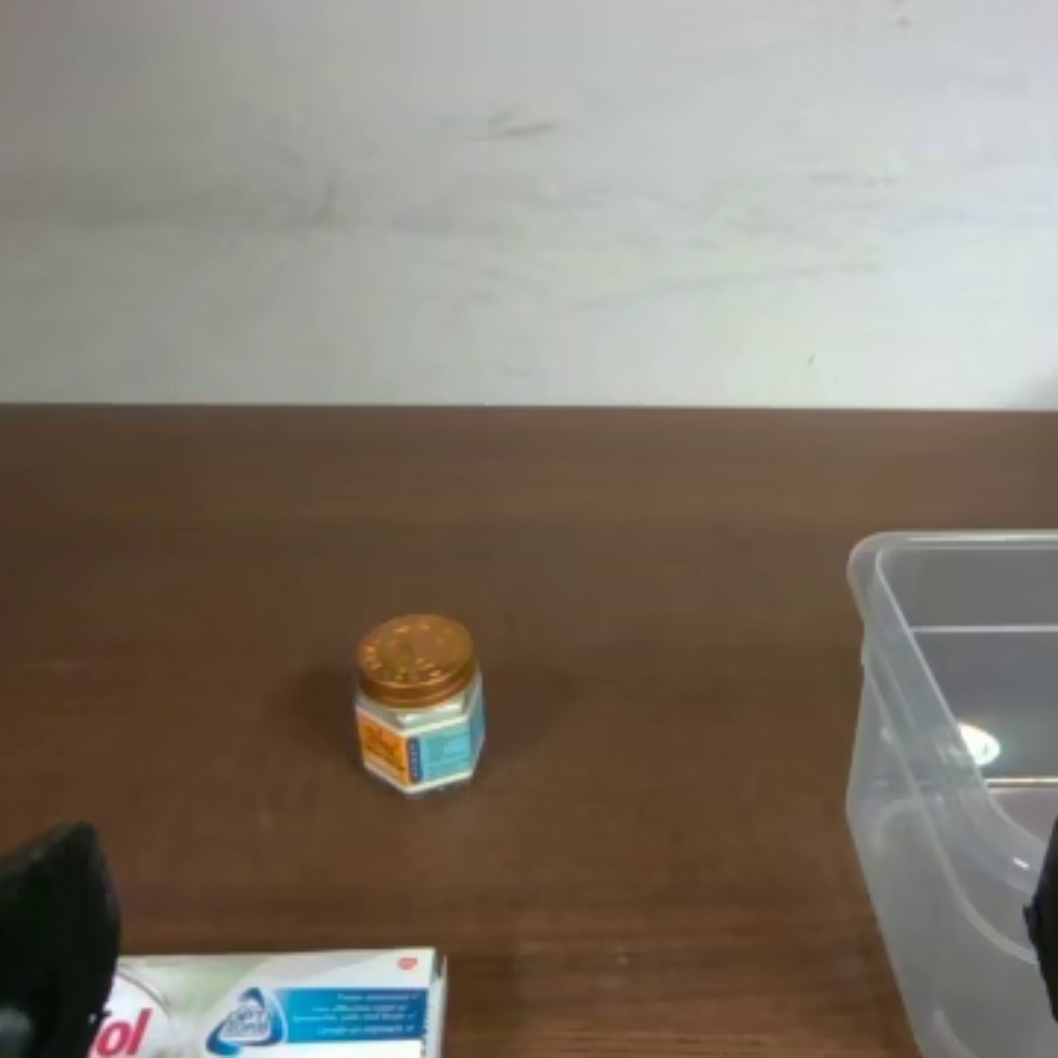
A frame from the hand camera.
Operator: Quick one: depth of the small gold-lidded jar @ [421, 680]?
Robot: approximately 318 mm
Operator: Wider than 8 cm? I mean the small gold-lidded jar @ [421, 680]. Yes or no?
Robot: no
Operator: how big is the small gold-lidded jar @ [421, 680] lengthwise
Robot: approximately 61 mm
